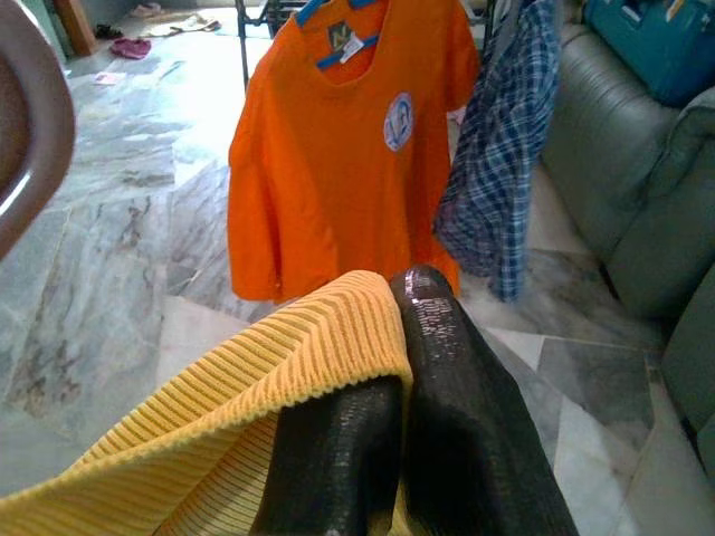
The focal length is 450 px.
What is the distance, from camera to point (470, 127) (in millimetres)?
546

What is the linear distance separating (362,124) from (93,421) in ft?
2.730

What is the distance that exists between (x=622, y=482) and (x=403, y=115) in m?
0.811

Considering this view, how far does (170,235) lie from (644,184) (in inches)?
47.28

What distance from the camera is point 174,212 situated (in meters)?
1.352

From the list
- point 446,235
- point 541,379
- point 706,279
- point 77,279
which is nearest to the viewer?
point 446,235

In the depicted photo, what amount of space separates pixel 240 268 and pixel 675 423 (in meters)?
0.950

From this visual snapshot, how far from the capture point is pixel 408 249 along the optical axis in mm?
636

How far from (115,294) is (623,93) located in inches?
51.94

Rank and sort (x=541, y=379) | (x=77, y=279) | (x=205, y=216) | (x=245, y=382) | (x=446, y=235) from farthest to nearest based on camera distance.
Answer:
(x=205, y=216) → (x=77, y=279) → (x=541, y=379) → (x=446, y=235) → (x=245, y=382)

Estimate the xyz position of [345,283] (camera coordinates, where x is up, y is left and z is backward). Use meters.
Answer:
(-0.004, 0.002, -0.082)

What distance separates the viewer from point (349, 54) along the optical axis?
45.1 cm

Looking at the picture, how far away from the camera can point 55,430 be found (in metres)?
0.896

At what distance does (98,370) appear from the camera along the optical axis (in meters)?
0.984

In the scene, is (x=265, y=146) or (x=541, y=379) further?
(x=541, y=379)

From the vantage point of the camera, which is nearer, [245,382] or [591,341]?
[245,382]

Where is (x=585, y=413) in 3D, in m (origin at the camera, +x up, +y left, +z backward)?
(-0.315, -0.479, -0.936)

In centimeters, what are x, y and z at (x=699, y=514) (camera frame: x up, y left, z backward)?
(-45.9, -62.7, -82.2)

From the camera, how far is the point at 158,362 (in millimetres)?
1000

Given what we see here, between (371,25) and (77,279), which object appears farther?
(77,279)

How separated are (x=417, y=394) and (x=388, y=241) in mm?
551

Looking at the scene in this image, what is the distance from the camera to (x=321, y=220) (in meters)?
0.495

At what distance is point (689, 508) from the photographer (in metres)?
0.827
